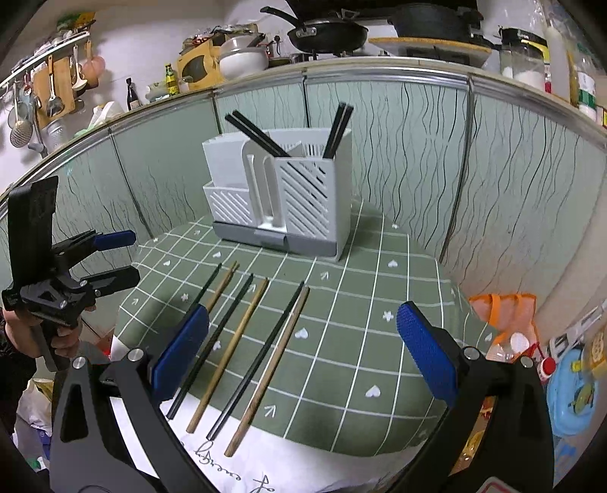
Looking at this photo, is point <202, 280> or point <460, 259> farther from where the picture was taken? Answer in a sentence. Ranking point <202, 280> and point <460, 259> by depth, the farther comes out as point <460, 259>.
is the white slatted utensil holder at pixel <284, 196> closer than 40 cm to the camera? yes
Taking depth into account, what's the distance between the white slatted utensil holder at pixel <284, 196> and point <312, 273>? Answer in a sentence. A straight line from the white slatted utensil holder at pixel <284, 196> to point <312, 273> would be 11.8 cm long.
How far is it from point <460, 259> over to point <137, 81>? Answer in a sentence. The actual distance between point <460, 259> and point <137, 81> is close to 169.4 cm.
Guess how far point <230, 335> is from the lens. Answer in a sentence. By my estimate, point <230, 335> is 27.0 cm from the camera.
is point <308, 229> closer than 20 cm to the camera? no
